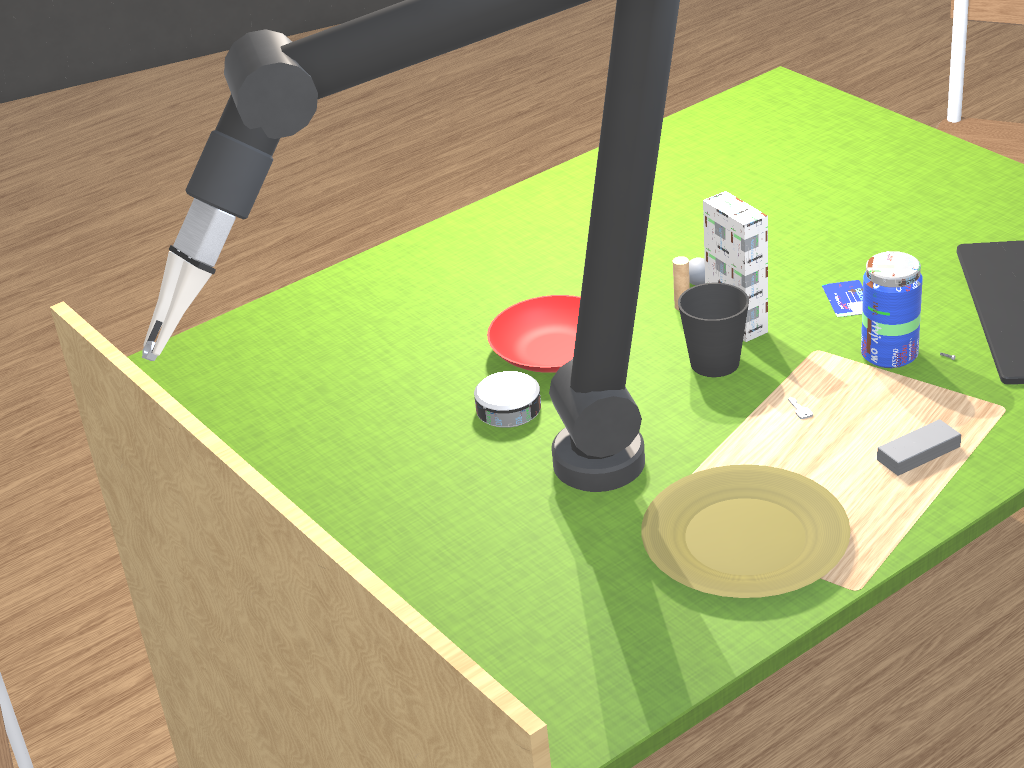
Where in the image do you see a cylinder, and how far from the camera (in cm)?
(680,277), 240.9 cm

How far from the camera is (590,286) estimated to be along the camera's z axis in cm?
200.5

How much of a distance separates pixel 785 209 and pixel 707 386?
18.70 inches

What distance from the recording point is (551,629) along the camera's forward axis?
1933 mm

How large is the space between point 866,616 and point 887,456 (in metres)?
1.058

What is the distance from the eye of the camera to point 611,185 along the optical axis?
1.930m

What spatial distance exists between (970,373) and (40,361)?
2429 millimetres

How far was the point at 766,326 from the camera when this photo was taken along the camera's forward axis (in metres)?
2.369

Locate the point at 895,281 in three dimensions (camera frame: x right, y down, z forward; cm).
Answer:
(48.3, -12.9, 220.4)

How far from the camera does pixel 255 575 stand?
2126mm

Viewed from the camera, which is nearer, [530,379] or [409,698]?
[409,698]

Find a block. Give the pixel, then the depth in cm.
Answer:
[918,447], 210.8 cm

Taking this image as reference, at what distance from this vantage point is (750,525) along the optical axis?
204.2cm

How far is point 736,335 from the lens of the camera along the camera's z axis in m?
2.265

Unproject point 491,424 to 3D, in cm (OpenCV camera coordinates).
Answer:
(-2.6, 5.2, 224.9)

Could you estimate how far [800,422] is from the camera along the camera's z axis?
220.4cm

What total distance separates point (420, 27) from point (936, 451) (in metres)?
0.811

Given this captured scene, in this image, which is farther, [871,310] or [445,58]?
[445,58]

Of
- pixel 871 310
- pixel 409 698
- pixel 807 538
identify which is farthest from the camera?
pixel 871 310
